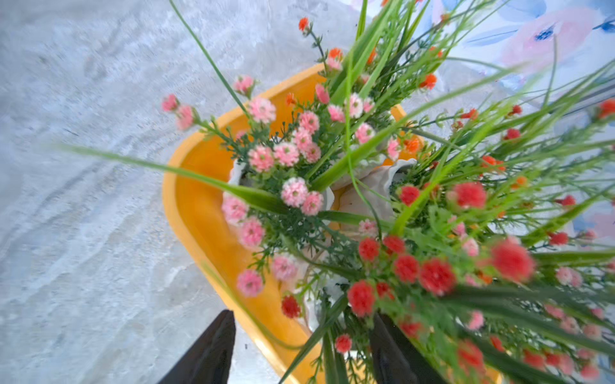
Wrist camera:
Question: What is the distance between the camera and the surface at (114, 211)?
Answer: About 0.193 m.

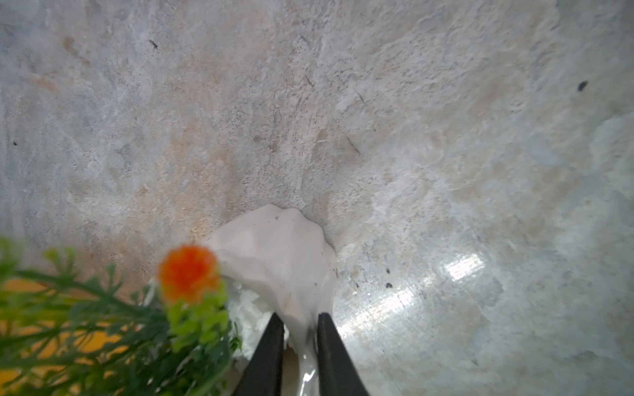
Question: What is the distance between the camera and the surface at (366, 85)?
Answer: About 0.136 m.

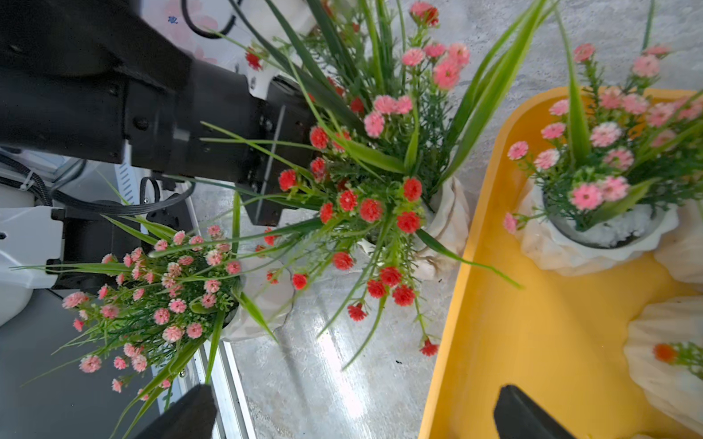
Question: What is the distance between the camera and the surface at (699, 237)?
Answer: About 0.189 m.

